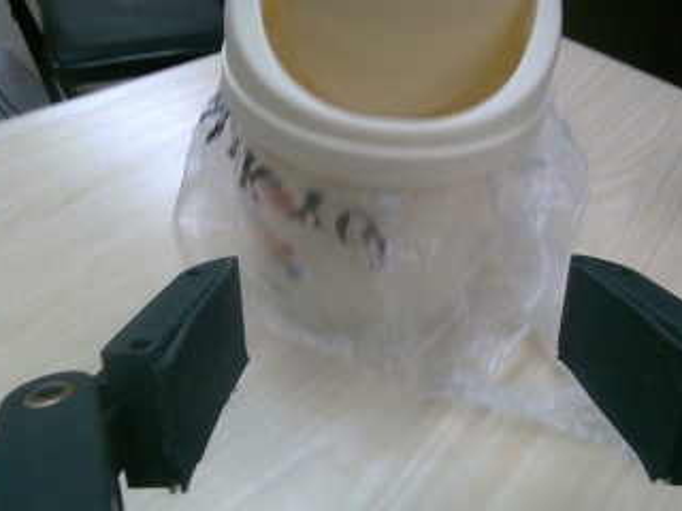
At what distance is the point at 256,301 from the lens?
21.5 cm

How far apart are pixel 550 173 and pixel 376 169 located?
104 mm

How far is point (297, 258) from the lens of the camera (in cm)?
20.0

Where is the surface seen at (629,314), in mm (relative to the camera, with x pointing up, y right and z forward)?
(-10, 49, 76)

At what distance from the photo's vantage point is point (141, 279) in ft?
0.89

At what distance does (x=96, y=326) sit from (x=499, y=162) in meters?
0.22

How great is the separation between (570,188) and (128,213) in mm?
261

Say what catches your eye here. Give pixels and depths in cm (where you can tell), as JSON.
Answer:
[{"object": "bin", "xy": [386, 118]}, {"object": "printed bag", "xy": [504, 320], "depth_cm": 22.4}]

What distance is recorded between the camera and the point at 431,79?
18.5 cm

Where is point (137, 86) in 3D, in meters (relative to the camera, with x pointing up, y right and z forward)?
(0.144, -0.173, 0.398)

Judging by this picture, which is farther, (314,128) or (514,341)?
(514,341)

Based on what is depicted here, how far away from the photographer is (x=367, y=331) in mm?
196

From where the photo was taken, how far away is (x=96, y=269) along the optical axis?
0.27m

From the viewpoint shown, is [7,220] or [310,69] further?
[7,220]

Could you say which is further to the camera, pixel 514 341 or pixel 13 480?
pixel 514 341

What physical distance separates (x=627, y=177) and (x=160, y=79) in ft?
1.32

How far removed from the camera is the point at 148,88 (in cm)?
39.8

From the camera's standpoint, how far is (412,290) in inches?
7.32
